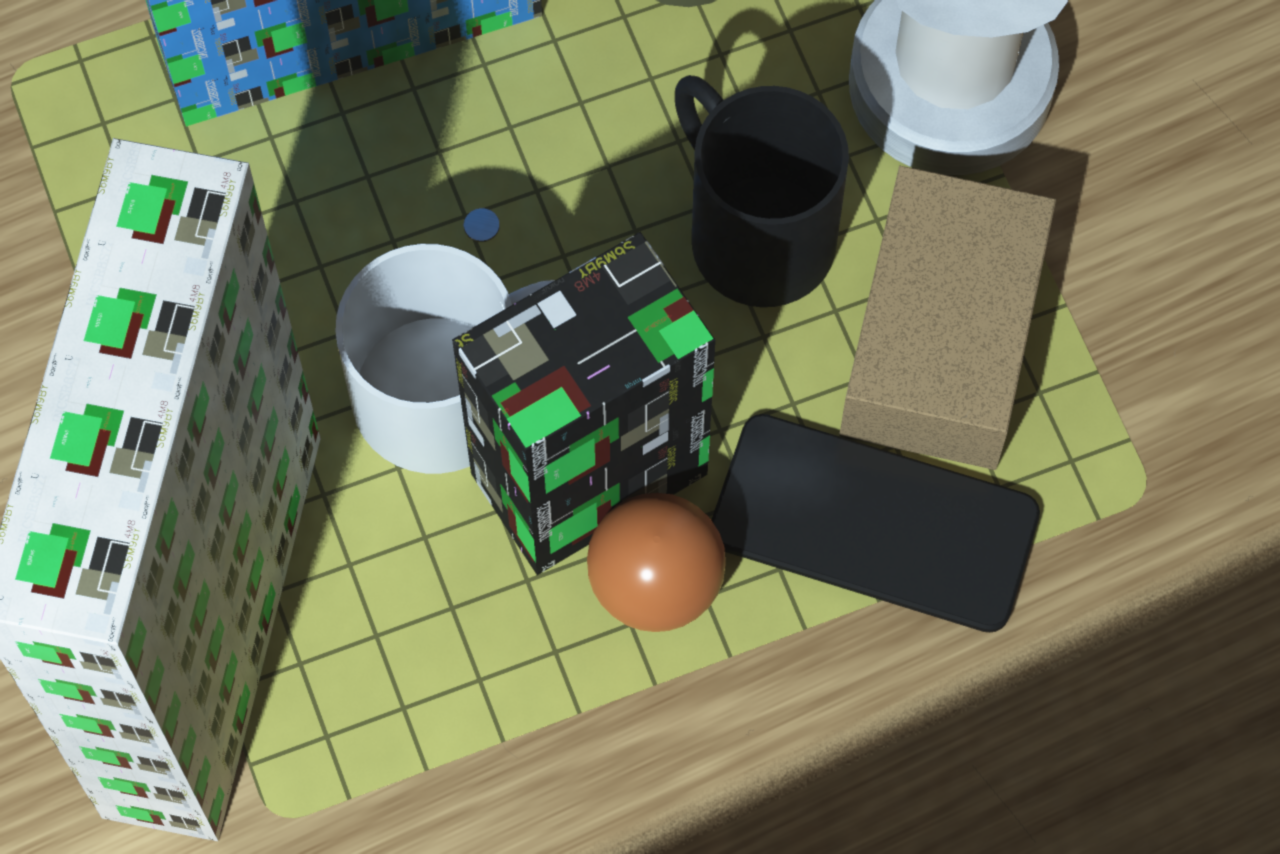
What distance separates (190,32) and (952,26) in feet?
1.226

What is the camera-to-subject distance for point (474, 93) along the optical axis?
1.650m

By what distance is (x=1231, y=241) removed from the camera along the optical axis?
5.314ft

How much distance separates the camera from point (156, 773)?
139.9 centimetres

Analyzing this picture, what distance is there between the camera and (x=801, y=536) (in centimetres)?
155.2

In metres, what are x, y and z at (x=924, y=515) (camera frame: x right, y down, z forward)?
(0.140, 0.044, 1.556)

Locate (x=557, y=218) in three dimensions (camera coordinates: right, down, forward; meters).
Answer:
(-0.042, -0.107, 1.624)

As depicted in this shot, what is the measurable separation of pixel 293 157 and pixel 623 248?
0.277 m

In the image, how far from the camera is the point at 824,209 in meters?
1.520

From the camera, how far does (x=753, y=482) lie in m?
1.562

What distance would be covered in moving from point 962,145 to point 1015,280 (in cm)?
8.8

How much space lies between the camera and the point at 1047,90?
1.612 meters

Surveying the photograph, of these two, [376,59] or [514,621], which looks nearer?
[514,621]

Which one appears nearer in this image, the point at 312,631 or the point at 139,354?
the point at 139,354

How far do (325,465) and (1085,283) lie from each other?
39.6cm

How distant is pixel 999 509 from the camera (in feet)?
5.109

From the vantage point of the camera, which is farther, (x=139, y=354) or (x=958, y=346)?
(x=958, y=346)
